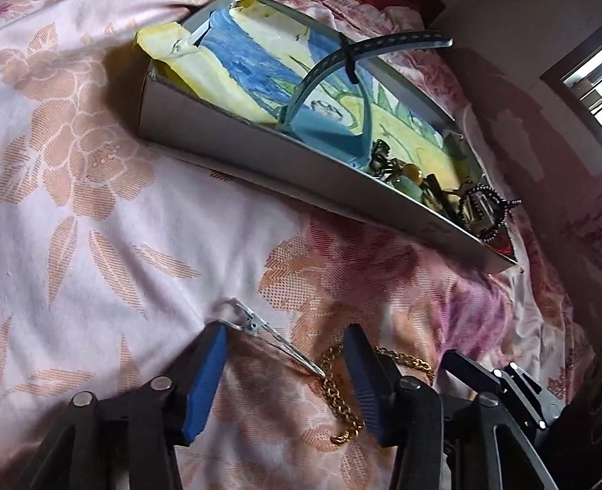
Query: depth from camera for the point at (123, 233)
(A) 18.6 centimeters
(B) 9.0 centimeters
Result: B
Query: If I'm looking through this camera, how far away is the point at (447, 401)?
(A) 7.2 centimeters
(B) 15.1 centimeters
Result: A
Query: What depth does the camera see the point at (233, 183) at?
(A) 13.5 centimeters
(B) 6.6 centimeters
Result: A
